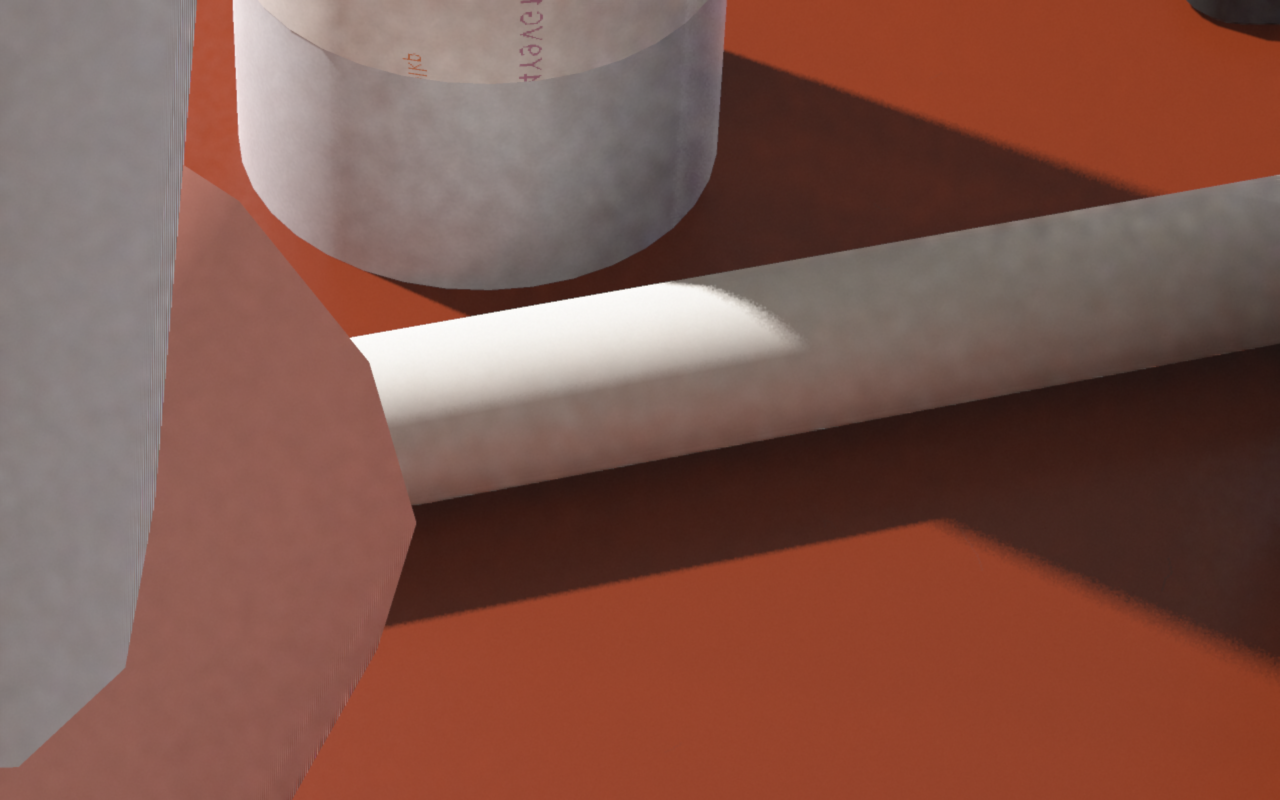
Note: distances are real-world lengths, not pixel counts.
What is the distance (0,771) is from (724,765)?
0.23 metres

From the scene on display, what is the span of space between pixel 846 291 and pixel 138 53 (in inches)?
11.67

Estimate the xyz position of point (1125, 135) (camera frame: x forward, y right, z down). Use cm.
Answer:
(61.6, 7.8, -4.2)

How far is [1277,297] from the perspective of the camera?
56.2cm

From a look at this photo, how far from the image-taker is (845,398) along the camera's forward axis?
54.8 centimetres

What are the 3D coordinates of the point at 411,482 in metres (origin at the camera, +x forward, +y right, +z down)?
(0.534, -0.032, 0.011)

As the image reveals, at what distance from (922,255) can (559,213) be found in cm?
5.8

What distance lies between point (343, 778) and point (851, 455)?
9.5cm

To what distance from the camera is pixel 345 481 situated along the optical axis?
1.113 ft

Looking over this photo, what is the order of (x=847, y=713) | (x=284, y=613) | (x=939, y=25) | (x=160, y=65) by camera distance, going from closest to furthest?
(x=160, y=65)
(x=284, y=613)
(x=847, y=713)
(x=939, y=25)

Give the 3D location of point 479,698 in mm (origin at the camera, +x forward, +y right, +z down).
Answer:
(522, -22, 41)

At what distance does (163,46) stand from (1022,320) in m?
0.30

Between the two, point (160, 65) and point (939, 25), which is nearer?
point (160, 65)

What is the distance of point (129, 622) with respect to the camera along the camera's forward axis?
1.005 feet

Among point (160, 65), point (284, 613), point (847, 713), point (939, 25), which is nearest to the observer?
point (160, 65)

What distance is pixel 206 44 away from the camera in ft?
2.05

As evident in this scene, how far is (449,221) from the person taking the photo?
0.57m

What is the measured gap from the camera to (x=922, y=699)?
52.5cm

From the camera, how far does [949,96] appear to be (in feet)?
2.04

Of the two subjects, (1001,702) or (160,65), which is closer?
(160,65)

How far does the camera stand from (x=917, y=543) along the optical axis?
547mm

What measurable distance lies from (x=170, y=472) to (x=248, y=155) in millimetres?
281
